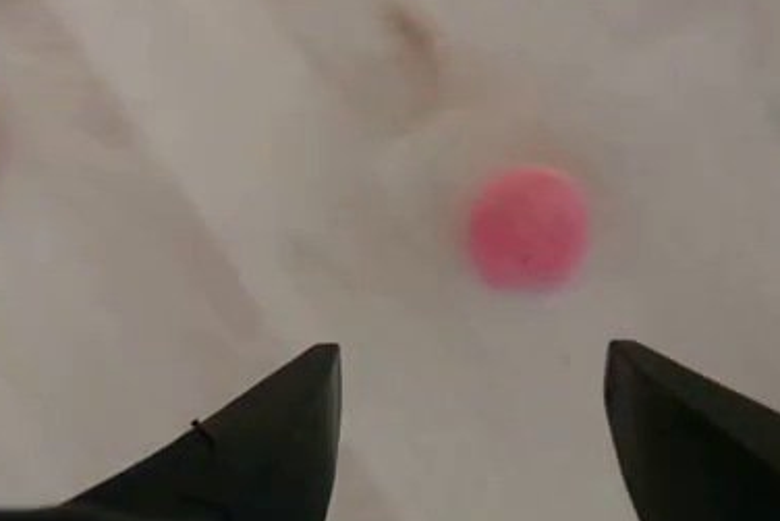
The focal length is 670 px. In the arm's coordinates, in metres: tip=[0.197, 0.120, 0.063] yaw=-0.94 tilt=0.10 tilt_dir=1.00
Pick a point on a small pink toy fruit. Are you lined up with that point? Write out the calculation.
Small pink toy fruit: pixel (532, 206)
Going straight down, the gripper lands at: (456, 251)
Error right in the image ≈ 0.019 m
Error up in the image ≈ 0.012 m
Image right, in the arm's axes = (cos(yaw), sin(yaw)) = (cos(-0.94), sin(-0.94)) = (0.590, -0.808)
Image up, in the arm's axes = (-sin(yaw), cos(yaw)) = (0.808, 0.590)
Move = error right × image right + error up × image up = 0.019 × (0.590, -0.808) + 0.012 × (0.808, 0.590) = (0.021, -0.008) m
Target = tip + move = (0.197, 0.120) + (0.021, -0.008) = (0.218, 0.112) m
Distance to move = √(0.021² + (-0.008)²) = 0.022 m
Lined up (within 0.02 m)? 0.022 ≥ 0.02, so no
